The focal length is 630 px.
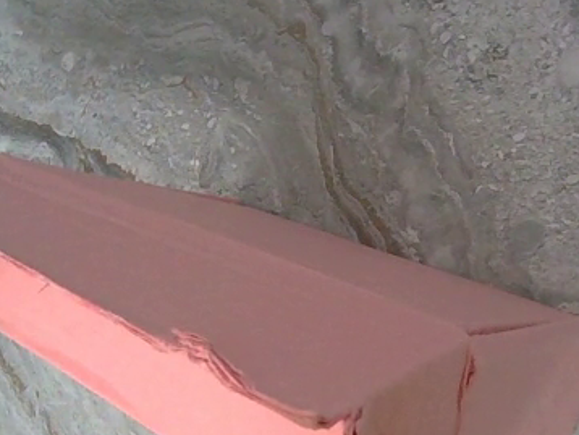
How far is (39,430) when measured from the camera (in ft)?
1.108

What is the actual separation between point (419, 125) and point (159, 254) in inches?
5.02

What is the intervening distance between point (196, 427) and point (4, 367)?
0.282 metres

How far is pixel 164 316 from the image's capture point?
96mm

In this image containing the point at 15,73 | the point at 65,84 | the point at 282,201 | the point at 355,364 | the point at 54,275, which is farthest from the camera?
the point at 15,73

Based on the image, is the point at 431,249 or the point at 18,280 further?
the point at 431,249

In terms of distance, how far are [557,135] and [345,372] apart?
0.457 ft

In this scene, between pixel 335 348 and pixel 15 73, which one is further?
pixel 15 73

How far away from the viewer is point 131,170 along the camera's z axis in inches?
12.31

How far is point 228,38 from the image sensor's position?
0.927 feet

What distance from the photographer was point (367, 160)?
0.232 meters

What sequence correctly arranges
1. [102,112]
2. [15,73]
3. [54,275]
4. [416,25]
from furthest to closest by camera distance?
[15,73]
[102,112]
[416,25]
[54,275]

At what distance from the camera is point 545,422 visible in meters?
0.143

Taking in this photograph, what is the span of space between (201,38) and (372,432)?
24.5 centimetres

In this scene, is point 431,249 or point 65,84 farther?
point 65,84

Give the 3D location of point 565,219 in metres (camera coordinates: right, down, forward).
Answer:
(0.084, 0.000, 0.184)

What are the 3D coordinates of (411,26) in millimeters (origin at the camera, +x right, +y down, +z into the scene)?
(44, -68, 226)

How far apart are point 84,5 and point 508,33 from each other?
0.233 meters

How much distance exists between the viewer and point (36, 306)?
0.157 meters

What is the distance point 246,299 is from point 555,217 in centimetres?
12.2

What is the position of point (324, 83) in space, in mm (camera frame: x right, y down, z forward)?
(14, -51, 248)

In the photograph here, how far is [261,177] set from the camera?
10.35 inches

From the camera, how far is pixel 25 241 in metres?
0.123
